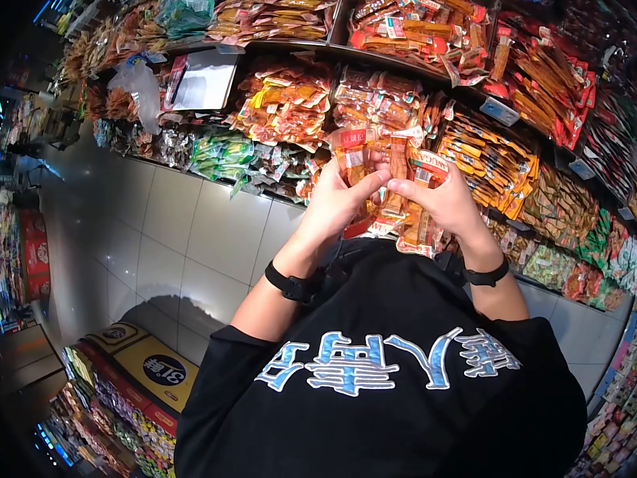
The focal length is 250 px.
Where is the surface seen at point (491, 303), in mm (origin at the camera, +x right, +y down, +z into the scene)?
(257, 98, 293)

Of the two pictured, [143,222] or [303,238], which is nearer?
[303,238]

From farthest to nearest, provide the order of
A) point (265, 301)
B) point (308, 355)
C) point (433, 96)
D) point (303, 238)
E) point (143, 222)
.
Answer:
point (143, 222)
point (433, 96)
point (265, 301)
point (303, 238)
point (308, 355)

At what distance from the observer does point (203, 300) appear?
167.8cm

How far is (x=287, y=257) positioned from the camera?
11.85 inches

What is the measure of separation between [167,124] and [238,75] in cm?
60.3

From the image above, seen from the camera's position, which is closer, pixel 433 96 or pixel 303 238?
pixel 303 238

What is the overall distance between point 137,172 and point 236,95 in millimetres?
1722

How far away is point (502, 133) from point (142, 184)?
7.638 ft

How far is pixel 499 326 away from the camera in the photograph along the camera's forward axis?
0.27 metres

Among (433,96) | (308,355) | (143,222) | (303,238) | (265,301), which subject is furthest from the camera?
(143,222)

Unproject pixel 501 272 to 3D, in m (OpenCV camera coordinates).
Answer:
(0.251, 0.047, 0.268)

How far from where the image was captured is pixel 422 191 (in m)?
0.26

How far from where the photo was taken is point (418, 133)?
0.26 m

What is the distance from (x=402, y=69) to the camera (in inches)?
17.23

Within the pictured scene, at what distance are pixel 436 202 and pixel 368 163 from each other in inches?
3.88

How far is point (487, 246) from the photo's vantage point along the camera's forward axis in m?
0.25

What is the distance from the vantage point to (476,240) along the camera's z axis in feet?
0.83

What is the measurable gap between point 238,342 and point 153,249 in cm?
188.1

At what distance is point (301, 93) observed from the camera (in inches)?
21.15

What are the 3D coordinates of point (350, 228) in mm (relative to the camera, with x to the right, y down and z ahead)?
(45, -14, 340)

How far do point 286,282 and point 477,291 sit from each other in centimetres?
28.0

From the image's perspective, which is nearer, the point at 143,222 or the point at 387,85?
the point at 387,85
